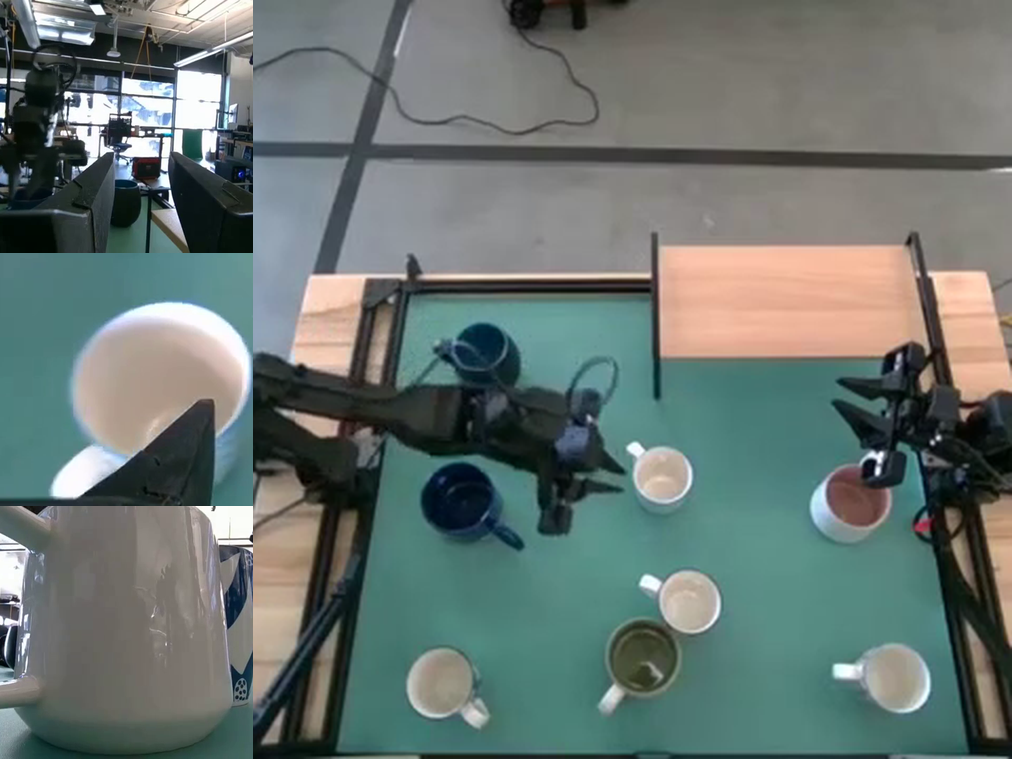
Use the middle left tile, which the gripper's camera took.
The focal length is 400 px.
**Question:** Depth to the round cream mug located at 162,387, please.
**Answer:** 0.238 metres.

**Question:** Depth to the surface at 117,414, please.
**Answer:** 0.222 metres.

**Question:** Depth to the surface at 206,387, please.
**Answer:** 0.231 metres.

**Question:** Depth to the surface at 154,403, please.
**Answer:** 0.246 metres.

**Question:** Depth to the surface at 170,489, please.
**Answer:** 0.063 metres.

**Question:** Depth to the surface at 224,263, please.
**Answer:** 0.346 metres.

